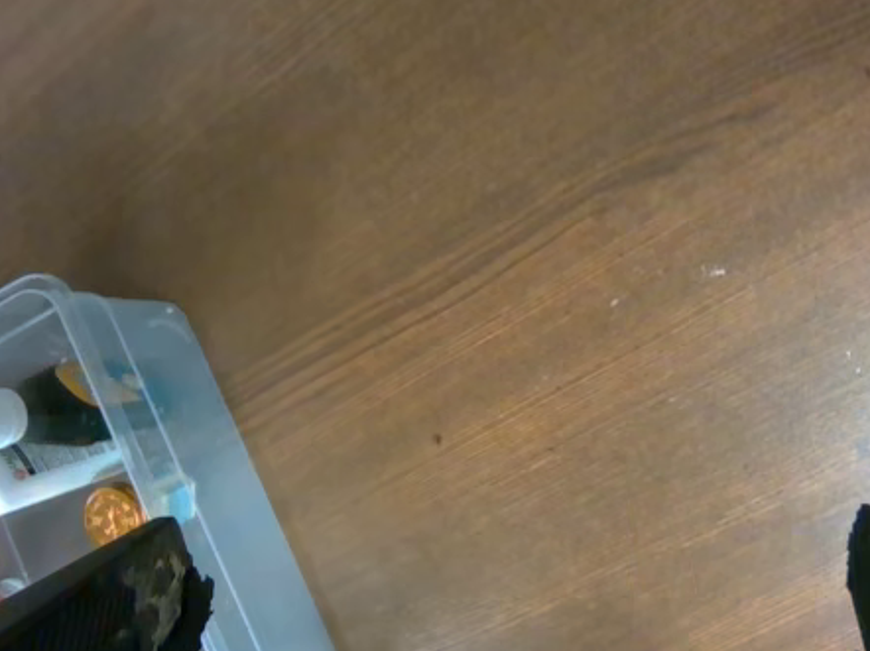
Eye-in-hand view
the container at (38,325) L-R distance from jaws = left by 0.25 m
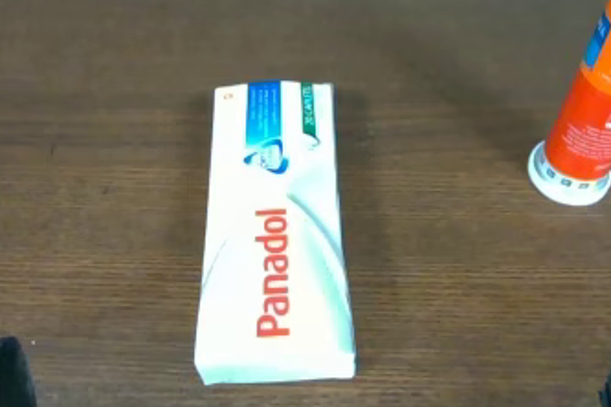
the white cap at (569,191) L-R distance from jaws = right by 0.10 m
